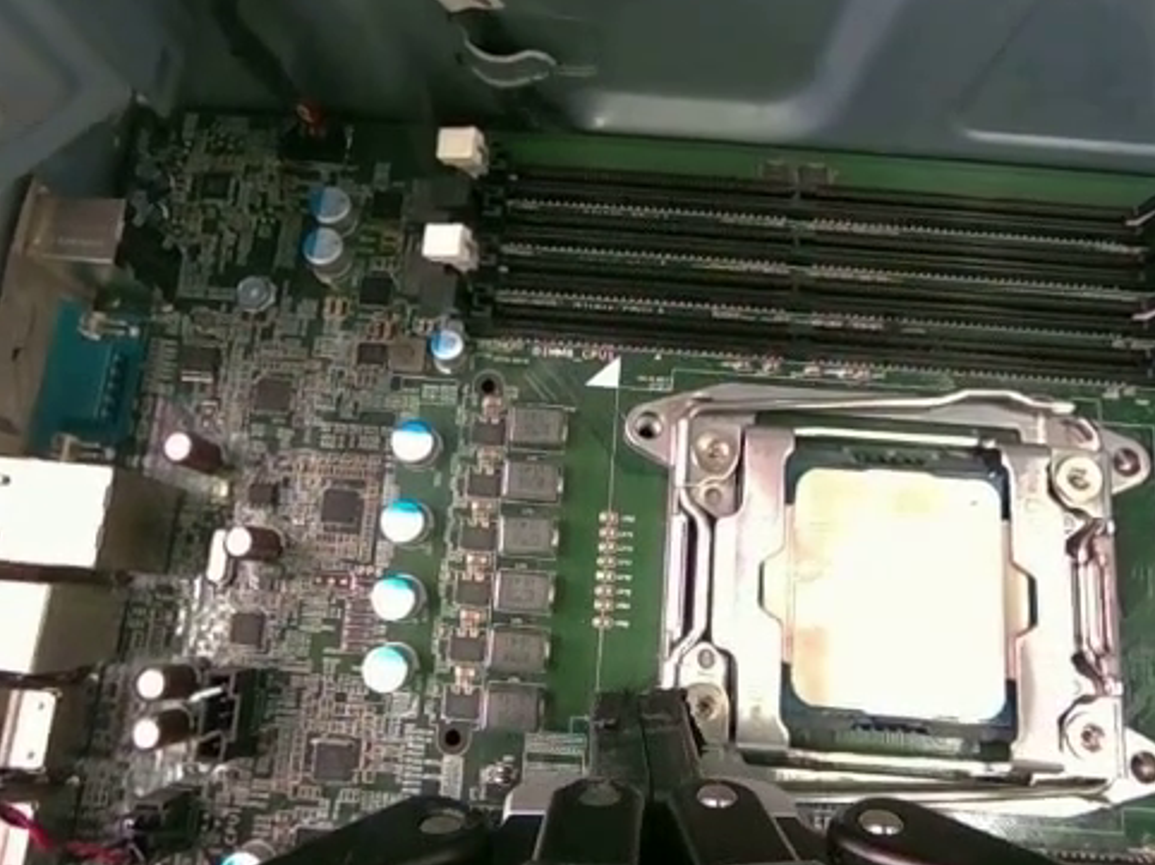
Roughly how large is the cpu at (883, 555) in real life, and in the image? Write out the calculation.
Actual size ≈ 4.4 cm
Edges: (881, 716), (885, 469)
Size in pixels = sqrt((885 - 881)^2 + (716 - 469)^2) = 247 px
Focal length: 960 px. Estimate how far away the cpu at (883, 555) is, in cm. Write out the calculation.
Distance = focal length * actual size / size in pixels = 960 * 4.4 / 247 = 17.1 cm
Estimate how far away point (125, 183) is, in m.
0.20
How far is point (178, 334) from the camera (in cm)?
19.2
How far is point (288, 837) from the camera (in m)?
0.17
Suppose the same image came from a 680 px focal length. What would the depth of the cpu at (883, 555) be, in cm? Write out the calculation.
Distance = focal length * actual size / size in pixels = 680 * 4.4 / 247 = 12.1 cm
